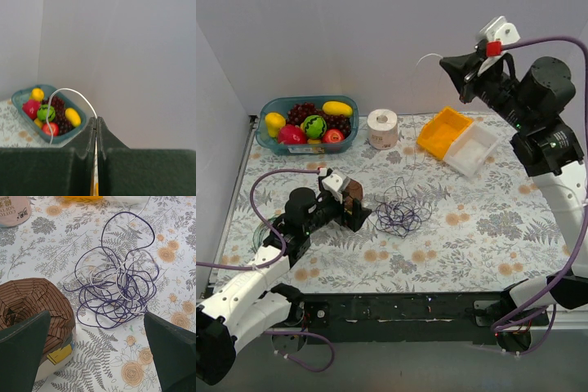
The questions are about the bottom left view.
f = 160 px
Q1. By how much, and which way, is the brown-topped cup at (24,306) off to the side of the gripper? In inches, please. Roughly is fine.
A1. left by 3in

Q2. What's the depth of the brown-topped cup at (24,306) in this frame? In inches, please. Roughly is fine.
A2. about 7in

